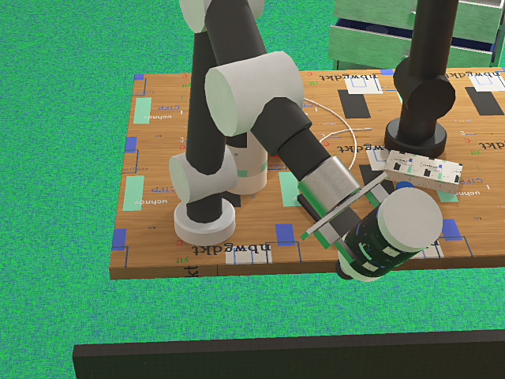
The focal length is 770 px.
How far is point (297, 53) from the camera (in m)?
3.695
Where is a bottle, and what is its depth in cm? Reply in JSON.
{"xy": [390, 234], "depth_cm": 76.1}
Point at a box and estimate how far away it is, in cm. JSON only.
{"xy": [423, 171], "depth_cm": 144.1}
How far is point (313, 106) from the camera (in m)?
1.669
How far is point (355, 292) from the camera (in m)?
2.424
